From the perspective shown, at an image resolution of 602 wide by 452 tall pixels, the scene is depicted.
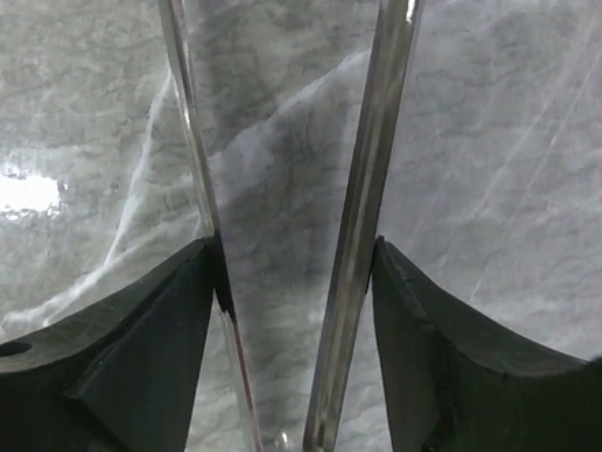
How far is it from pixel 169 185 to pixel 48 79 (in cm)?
4.0

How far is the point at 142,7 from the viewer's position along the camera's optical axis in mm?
125

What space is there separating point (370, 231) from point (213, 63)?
0.221 ft

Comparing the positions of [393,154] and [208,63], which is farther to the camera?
[393,154]

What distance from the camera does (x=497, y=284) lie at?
0.19 m

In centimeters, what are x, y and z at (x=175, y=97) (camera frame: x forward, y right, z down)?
(13.6, -3.2, -3.3)

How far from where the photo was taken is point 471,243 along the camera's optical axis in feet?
0.59

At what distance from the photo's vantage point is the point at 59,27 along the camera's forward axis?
4.85 inches

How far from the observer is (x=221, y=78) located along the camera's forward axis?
0.14m

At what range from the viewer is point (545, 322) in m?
0.20

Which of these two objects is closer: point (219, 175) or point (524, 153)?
point (219, 175)

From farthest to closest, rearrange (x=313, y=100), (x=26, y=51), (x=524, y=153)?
(x=524, y=153), (x=313, y=100), (x=26, y=51)

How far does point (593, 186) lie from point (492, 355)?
0.14m

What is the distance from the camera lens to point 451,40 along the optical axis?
146 millimetres

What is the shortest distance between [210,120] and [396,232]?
0.07 metres

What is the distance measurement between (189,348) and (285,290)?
51 millimetres

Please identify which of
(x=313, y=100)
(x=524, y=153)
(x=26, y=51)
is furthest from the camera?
(x=524, y=153)

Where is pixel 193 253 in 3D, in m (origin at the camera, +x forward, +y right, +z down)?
(0.131, -0.026, 0.006)

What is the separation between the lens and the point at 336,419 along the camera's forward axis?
194mm

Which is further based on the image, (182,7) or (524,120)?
(524,120)

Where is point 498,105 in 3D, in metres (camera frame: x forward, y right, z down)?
(0.159, 0.060, -0.036)

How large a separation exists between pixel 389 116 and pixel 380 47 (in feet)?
0.07

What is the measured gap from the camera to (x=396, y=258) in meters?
0.13
